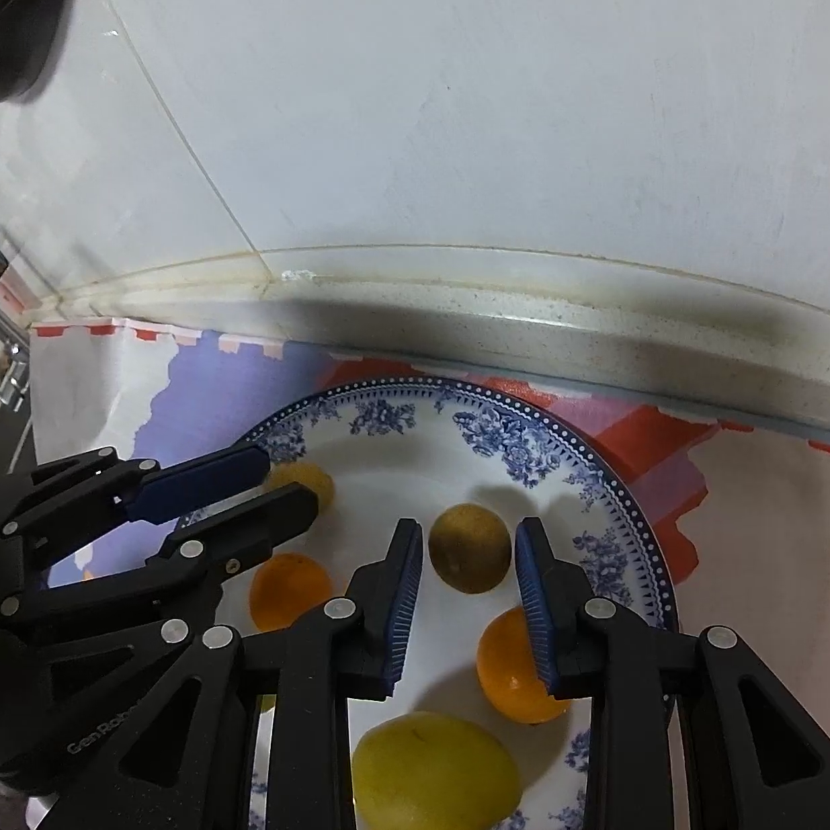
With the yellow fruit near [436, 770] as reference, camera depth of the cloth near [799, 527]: farther.
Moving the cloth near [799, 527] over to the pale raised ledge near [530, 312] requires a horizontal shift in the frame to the left.
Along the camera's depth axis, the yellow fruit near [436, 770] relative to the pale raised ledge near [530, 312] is closer.
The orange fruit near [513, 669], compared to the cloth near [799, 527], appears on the left side in the image.
